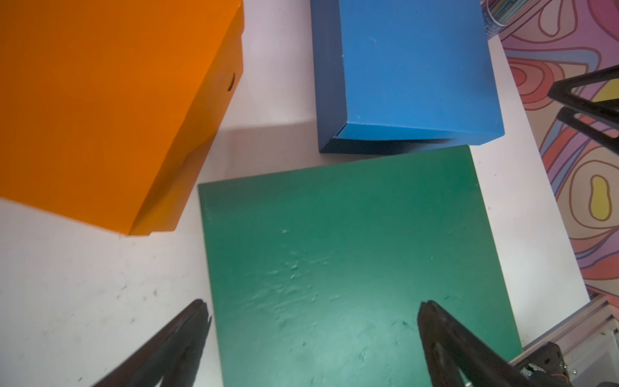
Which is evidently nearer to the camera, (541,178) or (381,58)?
(381,58)

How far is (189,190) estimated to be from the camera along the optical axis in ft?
0.944

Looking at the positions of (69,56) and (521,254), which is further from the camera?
(521,254)

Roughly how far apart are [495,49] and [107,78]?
75.1 centimetres

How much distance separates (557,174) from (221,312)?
75.1 centimetres

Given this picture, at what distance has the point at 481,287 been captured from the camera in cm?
25.8

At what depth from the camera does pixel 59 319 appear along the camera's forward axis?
242mm

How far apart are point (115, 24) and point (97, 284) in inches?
10.38

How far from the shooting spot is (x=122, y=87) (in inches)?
7.52

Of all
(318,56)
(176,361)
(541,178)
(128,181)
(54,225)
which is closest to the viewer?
(176,361)

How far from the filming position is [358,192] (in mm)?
234

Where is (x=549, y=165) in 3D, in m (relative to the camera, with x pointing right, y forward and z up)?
(0.582, 0.522, 0.056)

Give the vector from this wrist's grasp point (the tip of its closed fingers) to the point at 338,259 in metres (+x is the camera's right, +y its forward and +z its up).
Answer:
(0.028, 0.122, -0.014)

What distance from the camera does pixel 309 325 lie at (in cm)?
20.0

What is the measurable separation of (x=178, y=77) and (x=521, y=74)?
0.776 metres

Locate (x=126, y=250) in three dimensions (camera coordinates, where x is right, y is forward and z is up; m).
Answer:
(-0.227, 0.268, -0.070)

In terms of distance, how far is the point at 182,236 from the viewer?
0.942 feet

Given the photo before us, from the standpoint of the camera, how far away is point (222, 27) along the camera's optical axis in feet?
0.737

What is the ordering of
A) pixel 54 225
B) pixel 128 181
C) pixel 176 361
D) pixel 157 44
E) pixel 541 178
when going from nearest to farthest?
pixel 176 361
pixel 128 181
pixel 157 44
pixel 54 225
pixel 541 178

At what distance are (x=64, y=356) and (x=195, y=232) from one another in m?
0.174

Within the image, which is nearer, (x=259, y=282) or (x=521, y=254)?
(x=259, y=282)

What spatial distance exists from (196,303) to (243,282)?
0.352ft

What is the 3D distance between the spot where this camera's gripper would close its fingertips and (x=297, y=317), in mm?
120

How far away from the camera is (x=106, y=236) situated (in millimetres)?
265

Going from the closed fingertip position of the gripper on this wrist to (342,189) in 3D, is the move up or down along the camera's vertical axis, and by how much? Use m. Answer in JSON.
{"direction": "up", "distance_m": 0.052}

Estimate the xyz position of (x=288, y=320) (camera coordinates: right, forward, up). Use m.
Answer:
(-0.019, 0.196, -0.111)

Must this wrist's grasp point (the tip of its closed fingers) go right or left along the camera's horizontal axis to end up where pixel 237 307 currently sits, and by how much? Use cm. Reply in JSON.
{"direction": "left", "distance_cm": 6.3}
